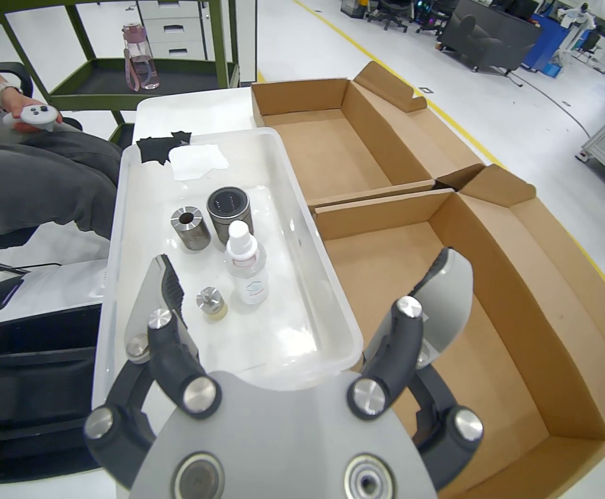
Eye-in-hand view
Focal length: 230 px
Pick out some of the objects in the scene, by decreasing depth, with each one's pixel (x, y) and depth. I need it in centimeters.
white drawer cabinet: [170, 30], 139.1 cm
green utility cart: [99, 84], 86.9 cm
pink water bottle: [141, 71], 83.4 cm
cardboard box: [368, 135], 45.0 cm
black metal cylinder: [187, 221], 29.6 cm
black metal cylinder: [226, 205], 29.6 cm
white plastic bin: [306, 330], 27.2 cm
clear plastic bottle: [246, 258], 19.1 cm
small metal knob: [99, 422], 6.2 cm
small metal knob: [200, 393], 5.6 cm
small metal knob: [368, 395], 5.6 cm

